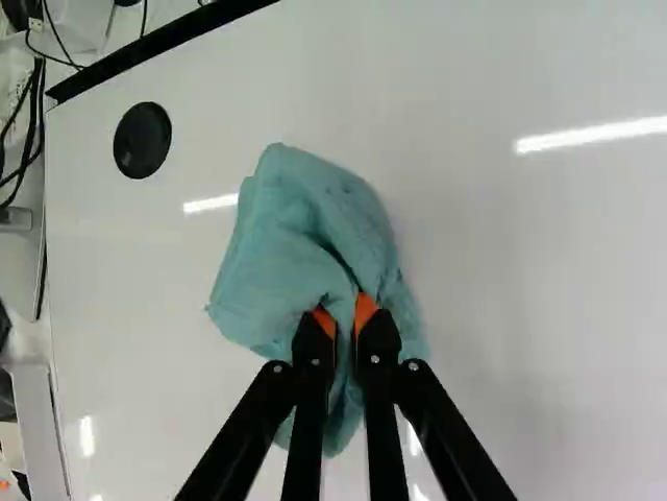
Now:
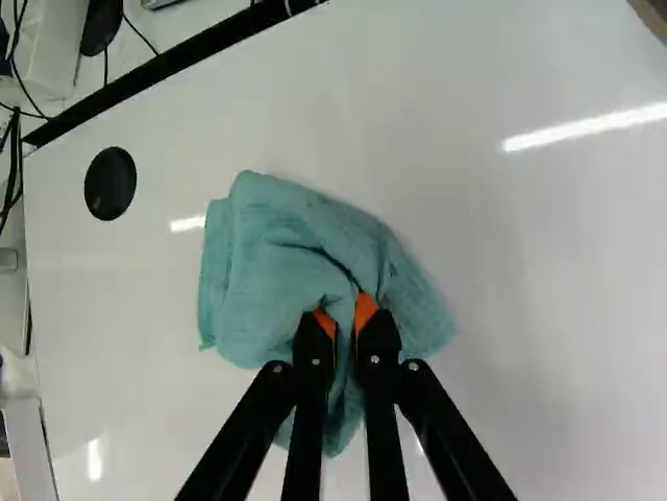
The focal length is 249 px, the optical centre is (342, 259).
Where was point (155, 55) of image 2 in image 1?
[200, 6]
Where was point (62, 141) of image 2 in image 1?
[90, 94]
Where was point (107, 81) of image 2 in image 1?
[144, 33]
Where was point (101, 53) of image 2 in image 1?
[139, 4]
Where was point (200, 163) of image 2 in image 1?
[244, 122]
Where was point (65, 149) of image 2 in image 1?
[93, 103]
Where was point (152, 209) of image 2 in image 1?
[188, 169]
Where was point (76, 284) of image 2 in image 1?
[98, 245]
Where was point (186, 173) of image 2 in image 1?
[227, 132]
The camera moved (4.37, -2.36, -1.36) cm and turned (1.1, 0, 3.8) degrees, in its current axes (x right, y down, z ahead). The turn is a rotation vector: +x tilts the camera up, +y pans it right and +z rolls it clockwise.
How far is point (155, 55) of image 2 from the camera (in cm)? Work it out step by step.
Same point in image 1: (200, 6)
Lens distortion: too large to triangulate
Estimated depth ~ 27.6 cm
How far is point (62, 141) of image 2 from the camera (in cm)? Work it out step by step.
Same point in image 1: (90, 94)
Lens distortion: too large to triangulate
Estimated depth ~ 32.5 cm
